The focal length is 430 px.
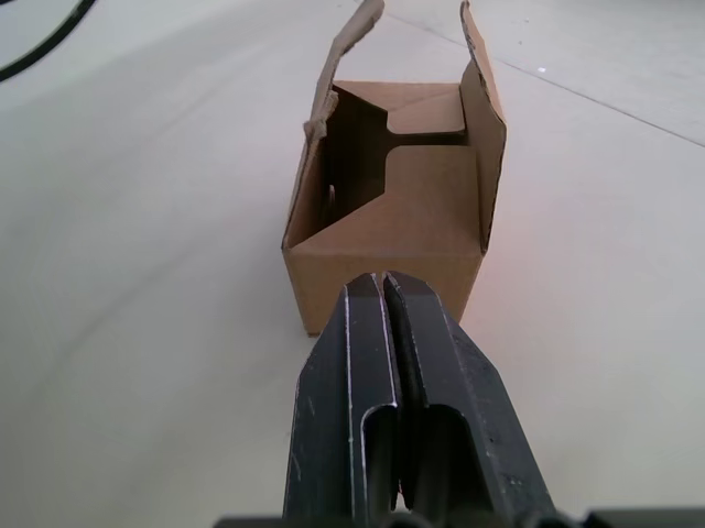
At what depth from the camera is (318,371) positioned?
6.6cm

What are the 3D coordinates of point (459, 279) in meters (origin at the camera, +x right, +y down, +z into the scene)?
(0.034, 0.006, 0.138)

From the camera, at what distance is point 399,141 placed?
6.39 inches

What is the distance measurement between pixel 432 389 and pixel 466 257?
0.247ft

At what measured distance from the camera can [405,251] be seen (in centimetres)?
12.8

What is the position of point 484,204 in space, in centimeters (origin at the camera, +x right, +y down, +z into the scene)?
(4.0, -1.7, 13.1)

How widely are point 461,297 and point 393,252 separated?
0.034 metres

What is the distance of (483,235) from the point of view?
0.130 meters

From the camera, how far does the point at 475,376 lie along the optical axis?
65 mm

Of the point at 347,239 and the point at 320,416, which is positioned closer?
the point at 320,416

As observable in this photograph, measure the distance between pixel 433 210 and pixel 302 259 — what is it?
43 mm

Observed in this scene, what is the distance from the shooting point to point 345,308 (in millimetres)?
76

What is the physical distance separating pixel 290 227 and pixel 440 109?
3.24 inches

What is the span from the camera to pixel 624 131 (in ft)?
0.845

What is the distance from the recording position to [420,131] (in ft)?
0.522

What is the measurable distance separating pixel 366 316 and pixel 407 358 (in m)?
0.011

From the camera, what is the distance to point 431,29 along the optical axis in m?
0.333

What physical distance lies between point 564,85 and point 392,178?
21.6 cm

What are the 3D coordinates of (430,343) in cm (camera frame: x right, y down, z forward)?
(1.2, 1.3, 6.7)
